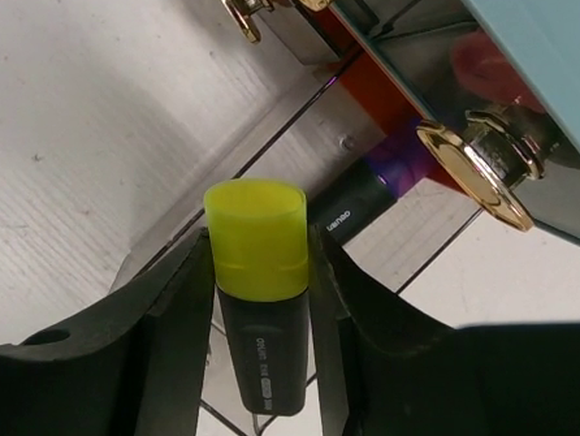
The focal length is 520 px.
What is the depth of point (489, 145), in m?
0.13
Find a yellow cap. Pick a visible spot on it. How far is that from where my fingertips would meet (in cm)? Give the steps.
Where the fingertips would meet: at (261, 238), depth ≈ 14.9 cm
Yellow cap: at (255, 214), depth ≈ 13.1 cm
Forward = object depth - fingertip depth = 13.1 - 14.9 = -1.8 cm
Right of the fingertips ≈ -0.1 cm
Down from the fingertips ≈ -0.8 cm
Straight-line distance = √(forward² + right² + down²) = √((-1.8)² + (-0.1)² + (-0.8)²) = 2.0 cm
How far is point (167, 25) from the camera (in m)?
0.23
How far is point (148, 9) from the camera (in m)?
0.23
